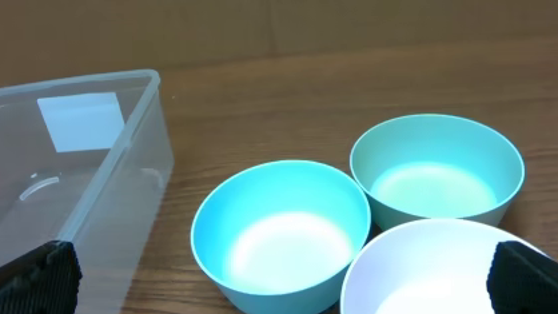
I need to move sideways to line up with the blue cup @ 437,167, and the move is 13.5 cm right.
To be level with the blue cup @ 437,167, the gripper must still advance 24.6 cm.
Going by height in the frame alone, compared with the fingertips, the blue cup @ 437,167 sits higher.
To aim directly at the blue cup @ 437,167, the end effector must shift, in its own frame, down.
